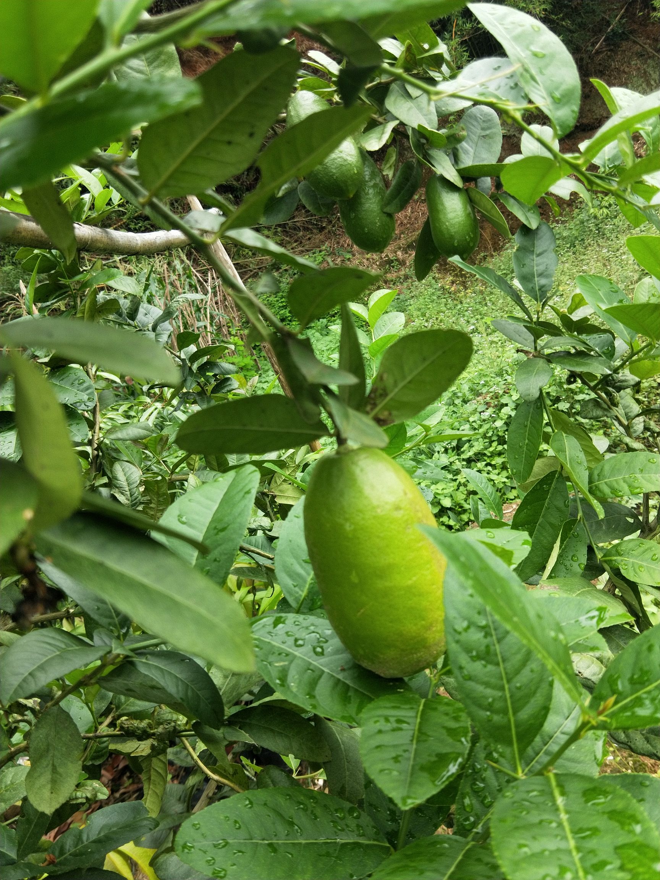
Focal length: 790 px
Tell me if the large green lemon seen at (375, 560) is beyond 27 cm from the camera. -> Yes.
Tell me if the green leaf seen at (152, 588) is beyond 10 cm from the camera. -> Yes.
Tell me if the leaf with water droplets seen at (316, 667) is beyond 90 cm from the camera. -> No.
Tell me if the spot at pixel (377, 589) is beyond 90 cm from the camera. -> No.
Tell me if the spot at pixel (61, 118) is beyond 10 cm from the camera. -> Yes.
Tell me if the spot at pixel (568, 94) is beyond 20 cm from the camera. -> Yes.
